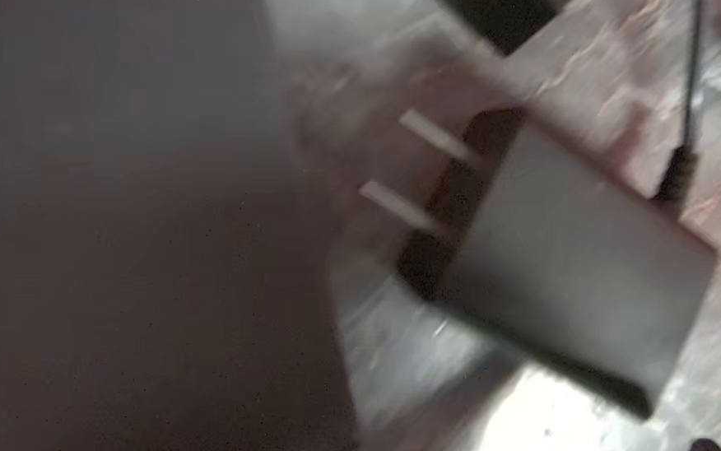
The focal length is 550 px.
the spot at <109, 48> compared to the spot at <363, 346>, nearer	the spot at <109, 48>
nearer to lens (the spot at <669, 18> / the spot at <586, 292>)	the spot at <586, 292>
distance camera to the spot at <127, 188>	78 millimeters
depth to the spot at <605, 28>	112 millimeters
d(the spot at <290, 88>, the spot at <109, 48>)	34 millimeters
camera depth of the spot at <290, 88>	104 millimeters
